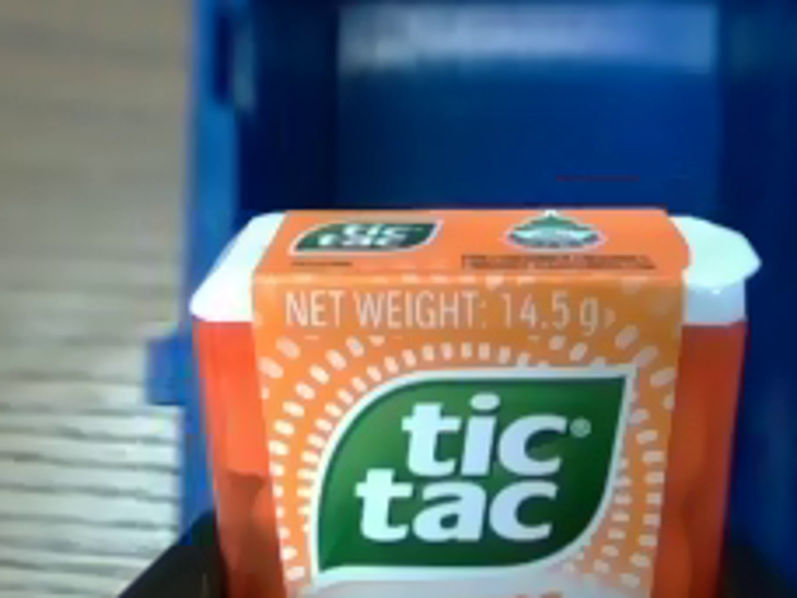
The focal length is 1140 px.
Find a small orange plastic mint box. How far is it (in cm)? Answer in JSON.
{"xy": [466, 361], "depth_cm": 6.8}
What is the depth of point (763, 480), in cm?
19.4
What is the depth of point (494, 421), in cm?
6.9
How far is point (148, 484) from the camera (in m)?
0.23
